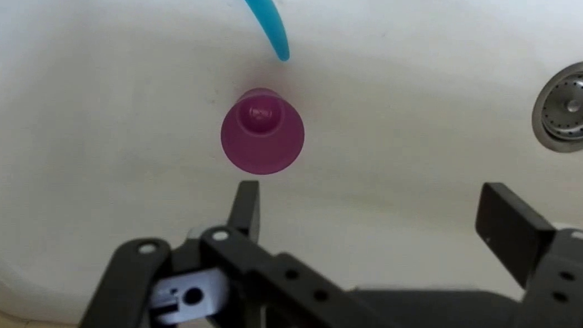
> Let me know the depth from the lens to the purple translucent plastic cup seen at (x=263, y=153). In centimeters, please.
Estimated at 41.6 centimeters.
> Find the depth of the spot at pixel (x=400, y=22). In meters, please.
The spot at pixel (x=400, y=22) sits about 0.423 meters away.
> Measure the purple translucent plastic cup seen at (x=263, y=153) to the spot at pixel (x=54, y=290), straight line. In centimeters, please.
About 22.1 centimeters.
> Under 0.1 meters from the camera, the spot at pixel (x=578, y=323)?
Yes.
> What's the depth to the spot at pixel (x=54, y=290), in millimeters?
Looks like 354 millimeters.
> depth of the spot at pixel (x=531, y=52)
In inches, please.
17.6 inches or so.
